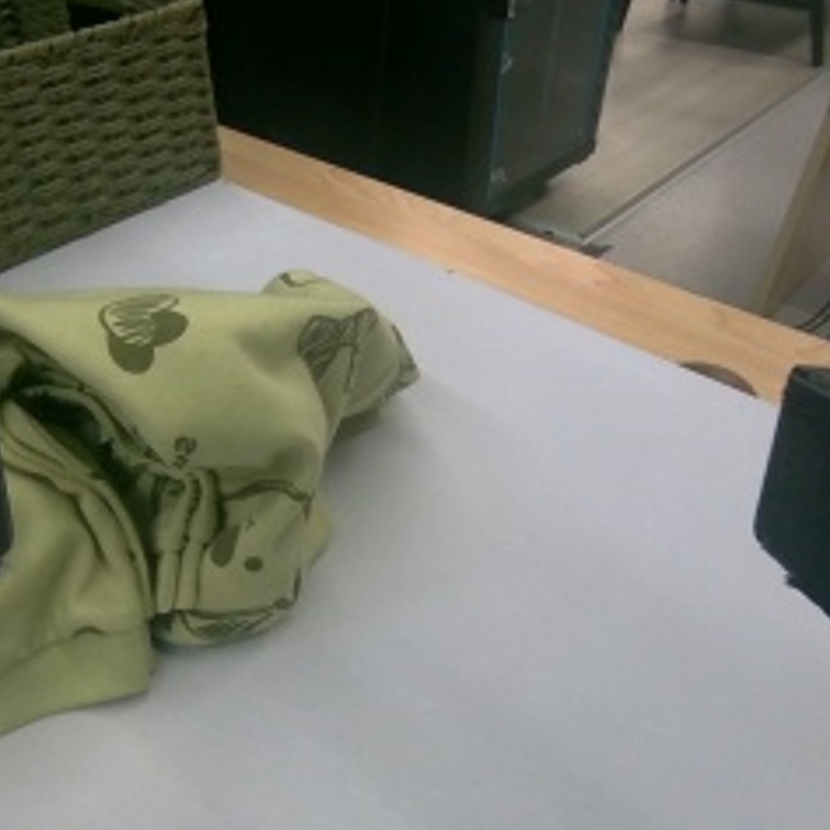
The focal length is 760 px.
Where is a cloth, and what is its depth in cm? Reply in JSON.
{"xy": [176, 397], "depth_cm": 21.5}
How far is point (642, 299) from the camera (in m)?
0.46
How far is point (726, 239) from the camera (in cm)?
187.0
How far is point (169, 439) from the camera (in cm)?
21.4
